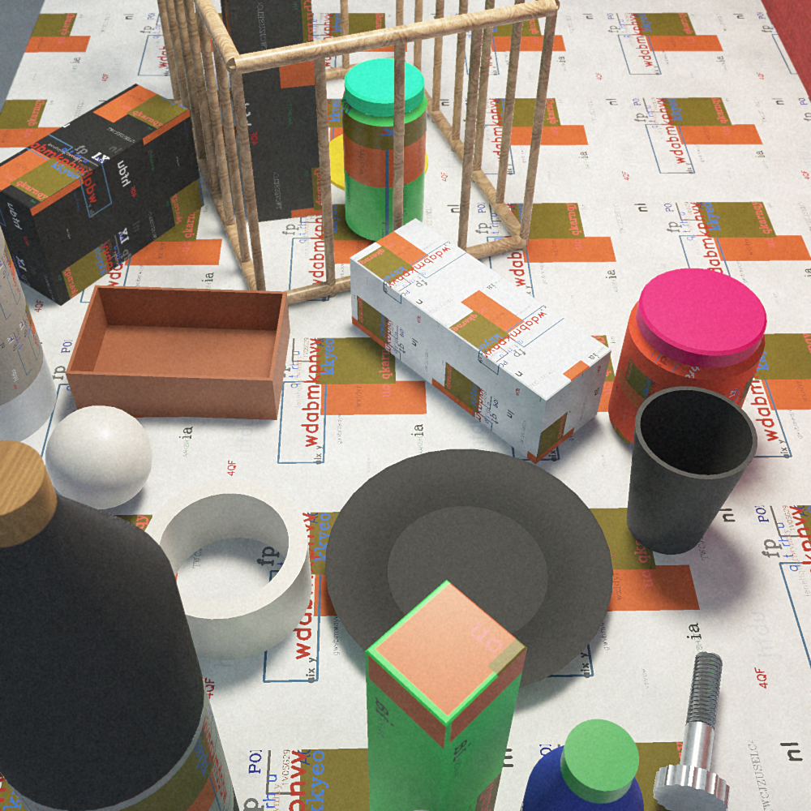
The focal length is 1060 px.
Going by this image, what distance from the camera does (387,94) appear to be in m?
0.782

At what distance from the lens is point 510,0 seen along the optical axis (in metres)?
1.149

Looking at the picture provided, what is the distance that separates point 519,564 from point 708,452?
0.139m

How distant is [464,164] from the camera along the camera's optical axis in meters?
0.789

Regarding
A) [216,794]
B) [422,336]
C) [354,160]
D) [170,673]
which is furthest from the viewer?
[354,160]

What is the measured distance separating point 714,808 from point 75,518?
379 millimetres

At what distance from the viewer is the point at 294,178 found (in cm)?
86.8

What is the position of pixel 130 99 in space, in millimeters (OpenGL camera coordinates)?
(-218, 243, -844)

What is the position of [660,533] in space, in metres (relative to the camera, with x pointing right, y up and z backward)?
(0.159, -0.080, -0.662)

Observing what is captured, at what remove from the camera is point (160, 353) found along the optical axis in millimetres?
789

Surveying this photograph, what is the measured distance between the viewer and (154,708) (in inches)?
15.30

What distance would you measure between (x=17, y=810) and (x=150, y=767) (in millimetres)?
206

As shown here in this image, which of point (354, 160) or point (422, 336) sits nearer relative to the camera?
point (422, 336)

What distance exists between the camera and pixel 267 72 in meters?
0.793

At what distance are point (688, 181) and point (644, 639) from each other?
466 mm

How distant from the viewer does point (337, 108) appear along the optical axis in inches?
39.71

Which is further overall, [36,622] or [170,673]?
[170,673]
